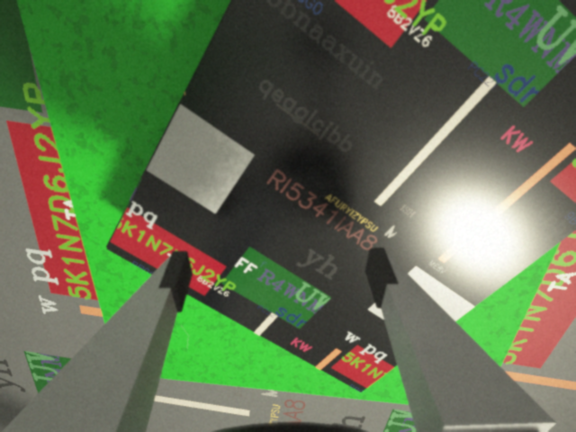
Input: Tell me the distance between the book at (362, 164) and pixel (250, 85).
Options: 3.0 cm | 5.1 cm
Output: 5.1 cm
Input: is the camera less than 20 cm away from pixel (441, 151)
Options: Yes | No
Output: Yes
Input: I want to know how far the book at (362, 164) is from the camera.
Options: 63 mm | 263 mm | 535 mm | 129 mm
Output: 129 mm
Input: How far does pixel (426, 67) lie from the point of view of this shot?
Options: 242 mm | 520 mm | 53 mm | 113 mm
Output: 113 mm
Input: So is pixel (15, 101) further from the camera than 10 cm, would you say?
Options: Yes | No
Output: Yes
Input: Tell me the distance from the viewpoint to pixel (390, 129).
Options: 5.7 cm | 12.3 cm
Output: 12.3 cm
